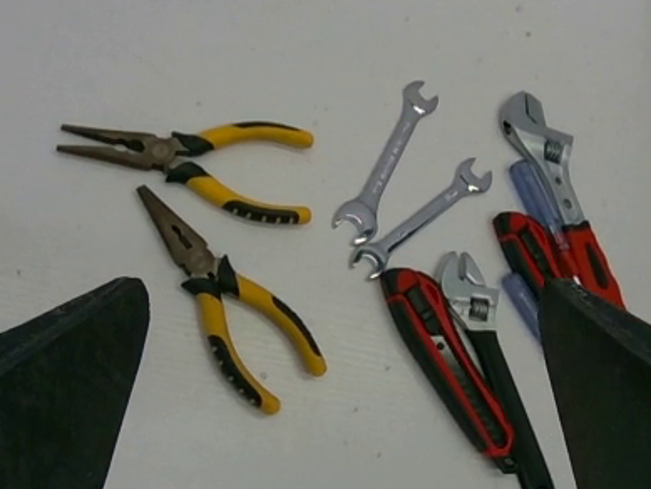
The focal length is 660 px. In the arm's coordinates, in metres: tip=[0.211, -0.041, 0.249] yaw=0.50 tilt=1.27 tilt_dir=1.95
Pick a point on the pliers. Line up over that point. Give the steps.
Pliers: pixel (141, 151)
Spot straight below the gripper: (183, 399)
Error right in the picture ≈ -0.041 m
Error up in the picture ≈ 0.151 m
Picture right, in the arm's axes = (cos(yaw), sin(yaw)) = (cos(0.50), sin(0.50)) = (0.878, 0.479)
Picture up, in the arm's axes = (-sin(yaw), cos(yaw)) = (-0.479, 0.878)
Move = error right × picture right + error up × picture up = -0.041 × (0.878, 0.479) + 0.151 × (-0.479, 0.878) = (-0.108, 0.113) m
New position = tip + move = (0.211, -0.041) + (-0.108, 0.113) = (0.103, 0.072) m
Distance to move = √((-0.108)² + 0.113²) = 0.156 m
Lined up already (within 0.02 m)? 0.156 ≥ 0.02, so no
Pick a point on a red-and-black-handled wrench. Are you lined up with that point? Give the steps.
Red-and-black-handled wrench: pixel (543, 144)
Spot straight below the gripper: (183, 399)
Error right in the picture ≈ 0.274 m
Error up in the picture ≈ 0.217 m
Picture right, in the arm's axes = (cos(yaw), sin(yaw)) = (cos(0.50), sin(0.50)) = (0.878, 0.479)
Picture up, in the arm's axes = (-sin(yaw), cos(yaw)) = (-0.479, 0.878)
Move = error right × picture right + error up × picture up = 0.274 × (0.878, 0.479) + 0.217 × (-0.479, 0.878) = (0.137, 0.322) m
New position = tip + move = (0.211, -0.041) + (0.137, 0.322) = (0.348, 0.281) m
Distance to move = √(0.137² + 0.322²) = 0.350 m
Lined up (within 0.02 m)? 0.350 ≥ 0.02, so no
